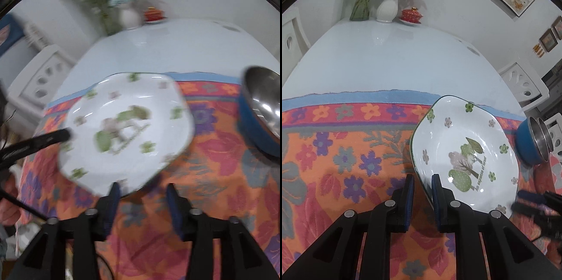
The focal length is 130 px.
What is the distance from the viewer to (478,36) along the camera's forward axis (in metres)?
0.61

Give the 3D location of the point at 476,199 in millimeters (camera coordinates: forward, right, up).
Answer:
(159, 75, -81)

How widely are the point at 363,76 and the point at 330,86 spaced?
0.06 metres

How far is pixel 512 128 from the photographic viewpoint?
0.30 m

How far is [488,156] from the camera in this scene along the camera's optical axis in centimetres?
20.2

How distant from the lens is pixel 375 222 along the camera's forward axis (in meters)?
0.06

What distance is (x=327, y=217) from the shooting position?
0.300 ft

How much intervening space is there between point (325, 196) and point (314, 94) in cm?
15.0

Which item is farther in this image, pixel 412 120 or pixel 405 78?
pixel 405 78

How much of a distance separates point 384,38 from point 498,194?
47.4 cm

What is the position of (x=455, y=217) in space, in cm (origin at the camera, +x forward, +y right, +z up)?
(6.9, 2.0, -4.7)

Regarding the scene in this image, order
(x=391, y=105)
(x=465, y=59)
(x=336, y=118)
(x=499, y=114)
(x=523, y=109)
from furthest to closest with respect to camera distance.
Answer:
(x=523, y=109), (x=465, y=59), (x=499, y=114), (x=391, y=105), (x=336, y=118)

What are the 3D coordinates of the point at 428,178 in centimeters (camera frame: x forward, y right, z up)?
(13.4, 0.7, -4.0)

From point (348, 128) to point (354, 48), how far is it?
24.2cm

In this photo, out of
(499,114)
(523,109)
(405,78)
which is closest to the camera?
(405,78)

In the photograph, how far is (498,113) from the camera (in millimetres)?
302

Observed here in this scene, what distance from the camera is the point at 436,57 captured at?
0.33m

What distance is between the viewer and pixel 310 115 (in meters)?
0.13

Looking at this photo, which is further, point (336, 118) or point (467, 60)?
point (467, 60)

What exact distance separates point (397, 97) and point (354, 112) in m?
0.07

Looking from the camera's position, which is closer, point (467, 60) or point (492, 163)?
point (492, 163)

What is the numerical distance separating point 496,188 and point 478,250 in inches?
6.85

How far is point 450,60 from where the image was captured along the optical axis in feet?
1.17
